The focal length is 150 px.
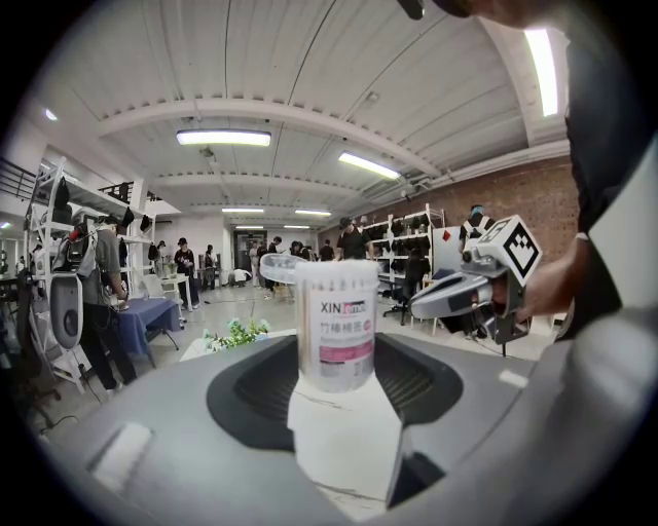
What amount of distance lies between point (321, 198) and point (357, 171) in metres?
1.814

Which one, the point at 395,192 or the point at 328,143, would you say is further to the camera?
the point at 395,192

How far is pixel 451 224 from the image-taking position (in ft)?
8.744

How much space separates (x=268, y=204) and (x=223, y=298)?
328.2 centimetres

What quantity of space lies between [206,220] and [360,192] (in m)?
5.234

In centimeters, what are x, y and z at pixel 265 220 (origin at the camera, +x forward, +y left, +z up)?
(523.5, 233.3, 145.6)

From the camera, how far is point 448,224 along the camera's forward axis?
8.952 feet

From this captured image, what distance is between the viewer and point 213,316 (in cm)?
242.8

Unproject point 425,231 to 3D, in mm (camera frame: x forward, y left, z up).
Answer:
(2684, -1814, 560)

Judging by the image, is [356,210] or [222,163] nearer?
[222,163]

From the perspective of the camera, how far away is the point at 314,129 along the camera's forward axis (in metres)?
1.845

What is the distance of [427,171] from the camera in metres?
2.520

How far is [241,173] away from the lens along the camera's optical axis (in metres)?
2.803

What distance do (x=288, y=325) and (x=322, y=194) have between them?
11.922ft

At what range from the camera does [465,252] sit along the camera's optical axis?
0.198m

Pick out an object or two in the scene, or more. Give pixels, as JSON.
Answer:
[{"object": "cotton swab container", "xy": [336, 324]}, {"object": "lid", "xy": [280, 269]}]

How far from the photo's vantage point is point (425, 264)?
2188 mm

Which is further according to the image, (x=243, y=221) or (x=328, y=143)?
(x=243, y=221)
